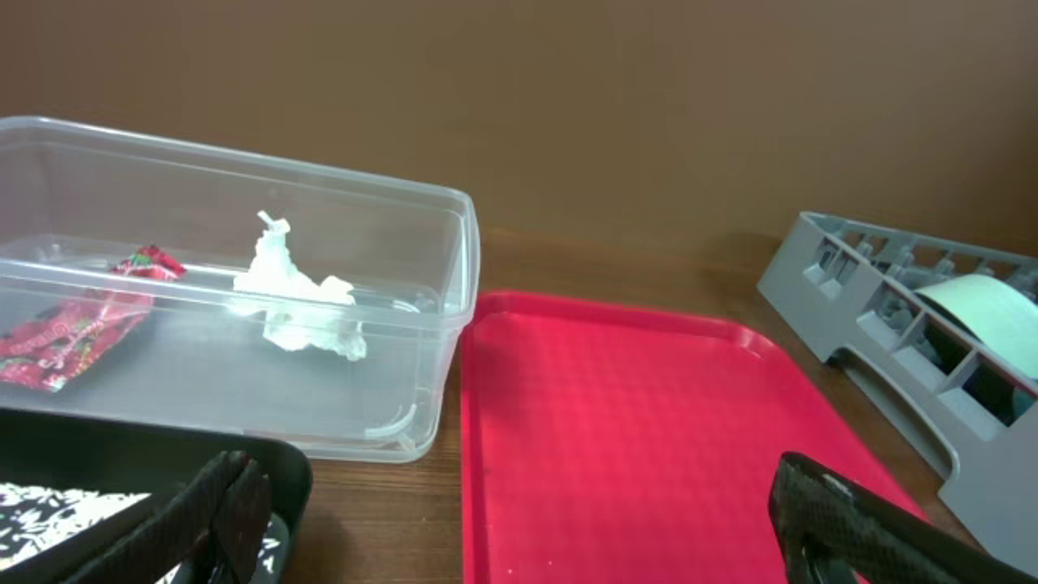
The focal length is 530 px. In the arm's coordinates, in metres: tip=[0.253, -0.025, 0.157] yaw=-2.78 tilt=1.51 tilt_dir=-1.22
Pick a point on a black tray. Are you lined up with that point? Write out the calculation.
Black tray: at (62, 451)
Where the gripper would land if it went straight down: below the picture
Error right in the picture ≈ -0.182 m
Error up in the picture ≈ 0.104 m
Picture right, in the arm's axes = (cos(yaw), sin(yaw)) = (cos(-2.78), sin(-2.78)) = (-0.935, -0.354)
Picture up, in the arm's axes = (-sin(yaw), cos(yaw)) = (0.354, -0.935)
Move = error right · picture right + error up · picture up = -0.182 · (-0.935, -0.354) + 0.104 · (0.354, -0.935) = (0.207, -0.033) m
New position = tip + move = (0.253, -0.025) + (0.207, -0.033) = (0.460, -0.058) m
Length of the move = √(0.207² + (-0.033)²) = 0.210 m
Lined up (within 0.02 m)? 0.210 ≥ 0.02, so no
